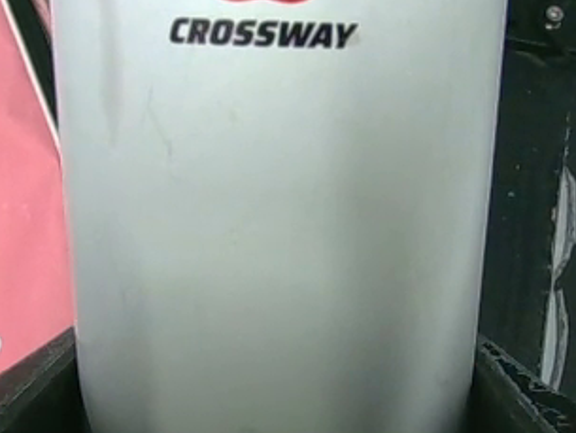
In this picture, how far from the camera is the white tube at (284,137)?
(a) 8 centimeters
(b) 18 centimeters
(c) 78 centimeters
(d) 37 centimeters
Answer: a
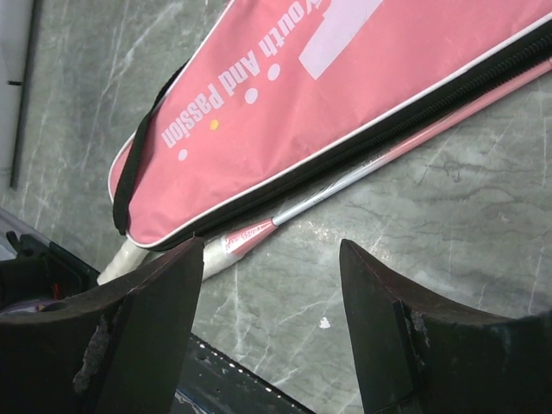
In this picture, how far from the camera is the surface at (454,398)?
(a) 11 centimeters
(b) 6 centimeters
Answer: b
